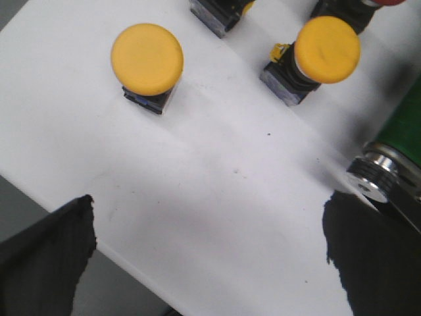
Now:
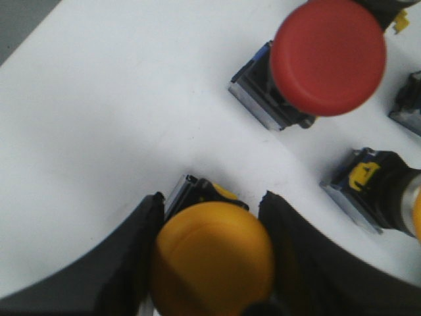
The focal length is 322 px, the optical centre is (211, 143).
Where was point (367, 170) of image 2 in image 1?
[281, 49]
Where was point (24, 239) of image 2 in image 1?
[51, 117]
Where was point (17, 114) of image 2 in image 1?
[43, 30]
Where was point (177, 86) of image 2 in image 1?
[154, 9]
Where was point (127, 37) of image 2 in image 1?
out of view
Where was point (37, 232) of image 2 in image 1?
[60, 111]
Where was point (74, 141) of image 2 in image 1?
[83, 48]
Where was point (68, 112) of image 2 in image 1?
[79, 28]
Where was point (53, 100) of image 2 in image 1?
[68, 20]
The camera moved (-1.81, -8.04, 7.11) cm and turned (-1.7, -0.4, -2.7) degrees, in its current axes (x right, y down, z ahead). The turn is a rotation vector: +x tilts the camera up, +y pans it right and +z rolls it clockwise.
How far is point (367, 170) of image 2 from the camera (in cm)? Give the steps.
In image 1: (281, 49)
Lens distortion: small
Corrected for the turn = (281, 49) rotated by (1.7, 0.4, 2.7) degrees = (289, 42)
Disparity in y = 42 - 170 = -128 px
Pixels from centre = 42 - 143 = -101 px
Depth = (focal length × move down - pixels from centre × move ahead) / disparity = (322 × (-8.04) - (-101) × 7.11) / (-128) = (-2588.88 - (-718.11)) / (-128) = -1870.77 / (-128) = 14.6 cm
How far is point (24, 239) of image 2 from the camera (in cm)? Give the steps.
In image 1: (51, 117)
Lens distortion: small
Corrected for the turn = (51, 117) rotated by (1.7, 0.4, 2.7) degrees = (55, 100)
Disparity in y = 100 - 239 = -139 px
Pixels from centre = 100 - 143 = -43 px
Depth = (focal length × move down - pixels from centre × move ahead) / disparity = (322 × (-8.04) - (-43) × 7.11) / (-139) = (-2588.88 - (-305.73)) / (-139) = -2283.15 / (-139) = 16.4 cm
